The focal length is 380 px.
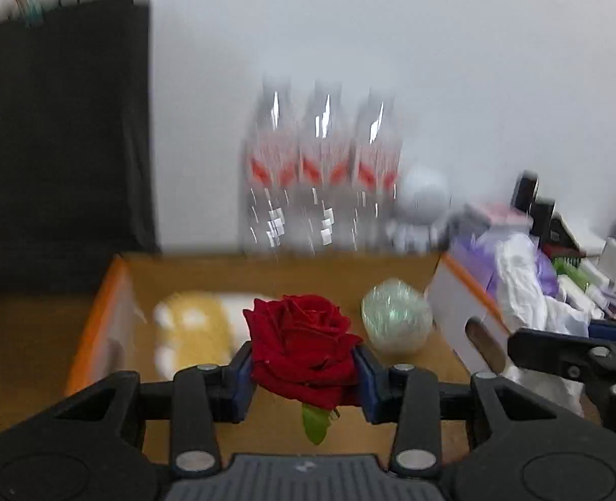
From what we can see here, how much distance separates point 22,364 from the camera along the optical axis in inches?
10.41

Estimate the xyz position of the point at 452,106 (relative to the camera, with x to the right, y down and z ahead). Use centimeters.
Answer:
(20.3, -20.3, 47.6)

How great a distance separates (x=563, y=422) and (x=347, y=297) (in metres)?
0.321

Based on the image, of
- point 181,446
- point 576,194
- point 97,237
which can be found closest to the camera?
point 181,446

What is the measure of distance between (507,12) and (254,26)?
0.366 metres

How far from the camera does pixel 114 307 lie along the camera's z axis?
0.882 ft

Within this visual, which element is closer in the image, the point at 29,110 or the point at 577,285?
the point at 29,110

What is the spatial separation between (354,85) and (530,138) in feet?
1.053

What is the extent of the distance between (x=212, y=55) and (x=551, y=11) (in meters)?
0.523

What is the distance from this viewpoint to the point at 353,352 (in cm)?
12.9

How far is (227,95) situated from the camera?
1.355 feet

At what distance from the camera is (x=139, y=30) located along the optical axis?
30.8cm

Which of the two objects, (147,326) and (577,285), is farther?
(577,285)

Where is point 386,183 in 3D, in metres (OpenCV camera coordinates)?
(0.095, -0.081, 0.447)

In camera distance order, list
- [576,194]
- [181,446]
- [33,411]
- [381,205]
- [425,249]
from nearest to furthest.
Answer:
1. [181,446]
2. [33,411]
3. [381,205]
4. [425,249]
5. [576,194]

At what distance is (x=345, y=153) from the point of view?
0.428 metres

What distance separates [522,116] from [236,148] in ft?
1.451

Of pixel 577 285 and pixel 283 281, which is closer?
pixel 283 281

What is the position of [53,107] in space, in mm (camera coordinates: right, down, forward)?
(-235, -134, 273)

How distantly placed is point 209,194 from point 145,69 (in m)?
0.180

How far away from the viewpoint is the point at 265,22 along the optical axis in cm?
37.8

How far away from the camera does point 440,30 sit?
16.45 inches

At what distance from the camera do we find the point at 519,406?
0.253 ft
